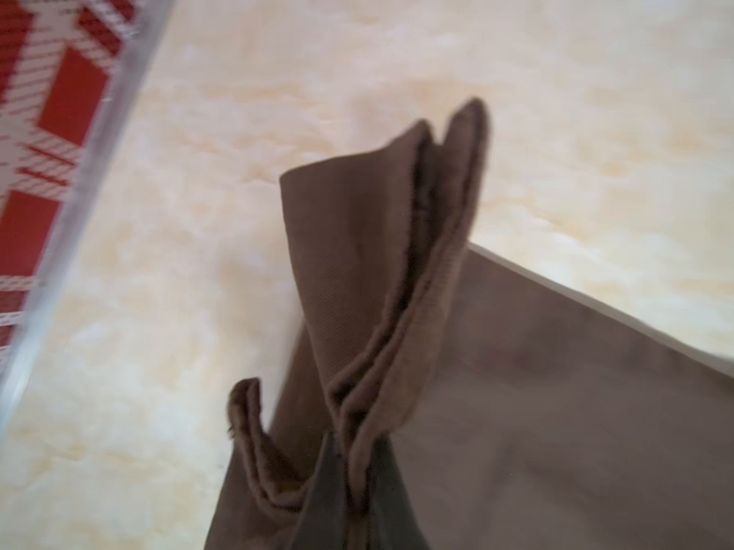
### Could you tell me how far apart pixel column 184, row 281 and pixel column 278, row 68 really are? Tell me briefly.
Somewhere around 161 millimeters.

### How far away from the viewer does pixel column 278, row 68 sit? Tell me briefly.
Maybe 222 millimeters.

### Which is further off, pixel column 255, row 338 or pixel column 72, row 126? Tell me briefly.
Pixel column 72, row 126 is further.

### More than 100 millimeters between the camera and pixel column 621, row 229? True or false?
True.

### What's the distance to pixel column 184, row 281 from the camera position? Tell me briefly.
Depth: 218 millimeters.

